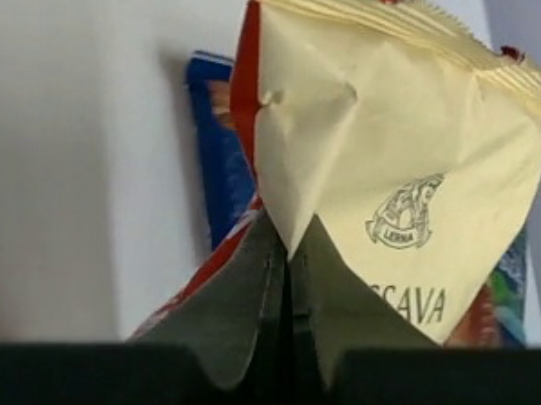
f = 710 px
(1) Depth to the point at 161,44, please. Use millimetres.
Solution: around 388 millimetres
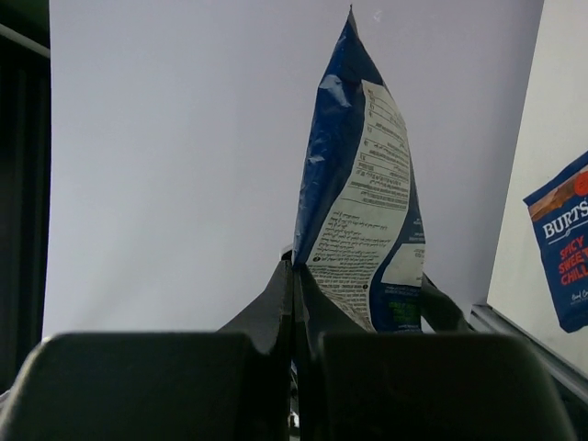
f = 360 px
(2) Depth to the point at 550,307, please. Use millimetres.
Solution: around 503 millimetres
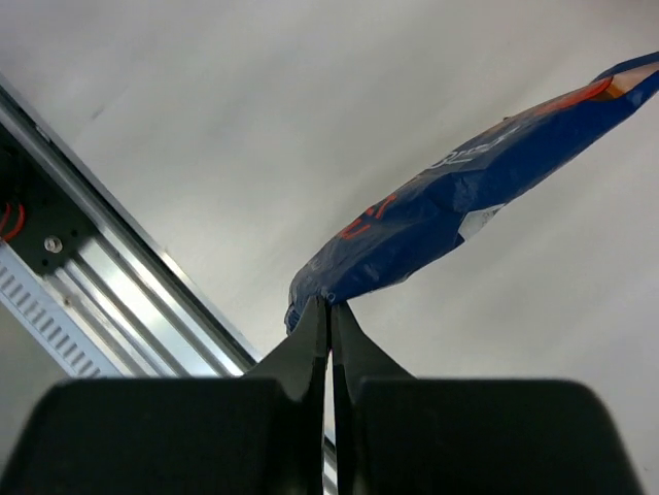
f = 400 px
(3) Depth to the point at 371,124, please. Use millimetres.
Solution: around 360 millimetres
